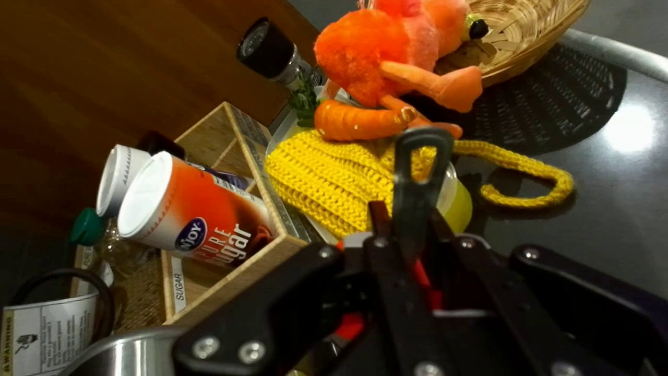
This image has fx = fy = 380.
Q: farther from camera: the grey slotted handle @ [404, 220] or the wooden box @ [245, 272]?
A: The wooden box
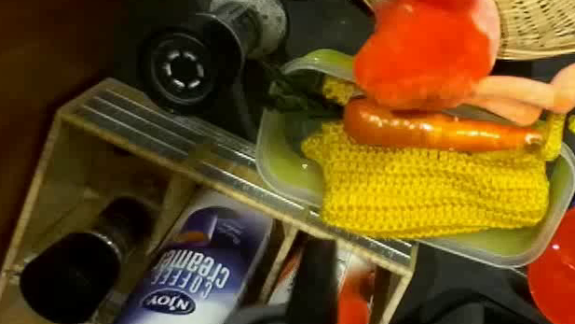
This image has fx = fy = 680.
Q: farther from camera: the orange carrot @ [433, 130] or the wooden organizer @ [122, 112]?
A: The wooden organizer
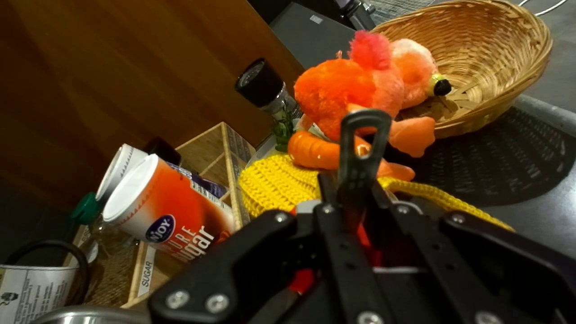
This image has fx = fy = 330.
Q: farther from camera: the orange carrot @ [310, 150] or the wooden caddy @ [237, 152]?
A: The wooden caddy
